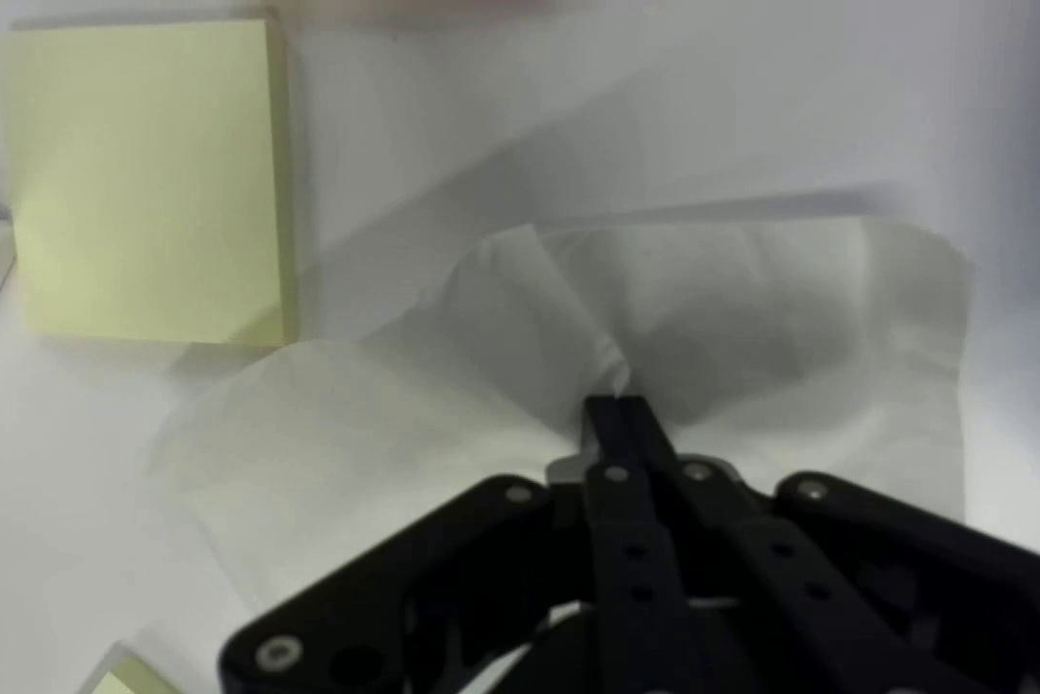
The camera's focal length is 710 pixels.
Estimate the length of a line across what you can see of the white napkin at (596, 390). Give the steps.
True span ≈ 20.4 cm
Endpoints: (155, 448), (962, 343)
Apparent span = √((962 - 155)² + (448 - 343)²) = 814 px
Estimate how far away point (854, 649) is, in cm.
7.7
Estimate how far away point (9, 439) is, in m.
0.22
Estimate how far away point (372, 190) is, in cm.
17.4
